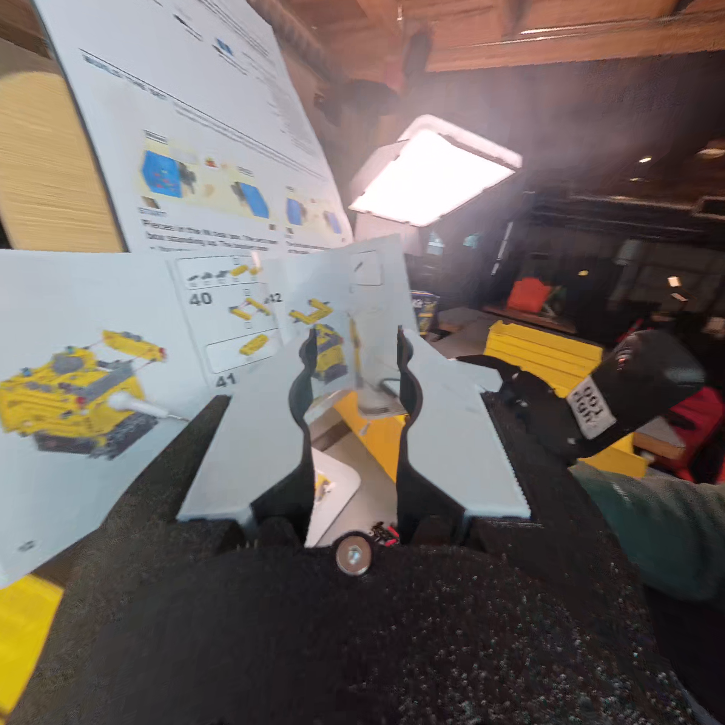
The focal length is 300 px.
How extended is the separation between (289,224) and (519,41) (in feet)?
14.644

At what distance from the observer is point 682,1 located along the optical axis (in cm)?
249.0

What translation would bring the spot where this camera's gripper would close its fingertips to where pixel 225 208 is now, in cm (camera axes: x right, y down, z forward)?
(-10.2, -10.0, 7.3)

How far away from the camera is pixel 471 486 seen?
2.67 inches

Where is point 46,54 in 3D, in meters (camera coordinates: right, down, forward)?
(-2.461, -2.400, 2.367)

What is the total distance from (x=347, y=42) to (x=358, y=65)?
27.9 centimetres

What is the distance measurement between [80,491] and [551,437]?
0.279 metres

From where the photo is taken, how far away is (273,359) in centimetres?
11.0

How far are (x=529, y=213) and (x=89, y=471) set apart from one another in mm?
6095

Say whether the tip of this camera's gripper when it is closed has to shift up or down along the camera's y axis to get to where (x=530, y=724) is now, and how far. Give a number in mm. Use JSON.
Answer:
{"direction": "down", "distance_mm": 58}

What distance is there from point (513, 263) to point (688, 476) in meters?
4.418

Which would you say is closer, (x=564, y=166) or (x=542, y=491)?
(x=542, y=491)

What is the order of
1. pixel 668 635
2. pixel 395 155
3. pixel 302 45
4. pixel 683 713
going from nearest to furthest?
pixel 683 713, pixel 668 635, pixel 395 155, pixel 302 45

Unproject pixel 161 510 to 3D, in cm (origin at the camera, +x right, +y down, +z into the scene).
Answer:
(-4.1, 3.0, 6.2)

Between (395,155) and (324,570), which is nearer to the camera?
(324,570)

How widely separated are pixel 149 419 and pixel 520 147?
5124 millimetres

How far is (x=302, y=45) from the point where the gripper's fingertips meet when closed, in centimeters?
420.6

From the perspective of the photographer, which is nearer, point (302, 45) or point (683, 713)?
point (683, 713)

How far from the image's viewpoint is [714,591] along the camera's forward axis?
0.298 meters

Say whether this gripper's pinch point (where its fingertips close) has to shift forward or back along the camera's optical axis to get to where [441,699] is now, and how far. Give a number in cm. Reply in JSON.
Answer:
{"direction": "back", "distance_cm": 11.5}

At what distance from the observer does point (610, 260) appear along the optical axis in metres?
4.801

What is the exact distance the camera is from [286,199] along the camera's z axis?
0.962ft

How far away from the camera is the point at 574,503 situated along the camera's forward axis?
0.065 metres

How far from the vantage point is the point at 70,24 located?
0.518 ft

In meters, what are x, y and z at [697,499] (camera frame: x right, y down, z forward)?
(0.357, 0.147, 0.325)

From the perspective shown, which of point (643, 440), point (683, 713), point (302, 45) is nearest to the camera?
point (683, 713)

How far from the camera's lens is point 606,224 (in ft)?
16.116
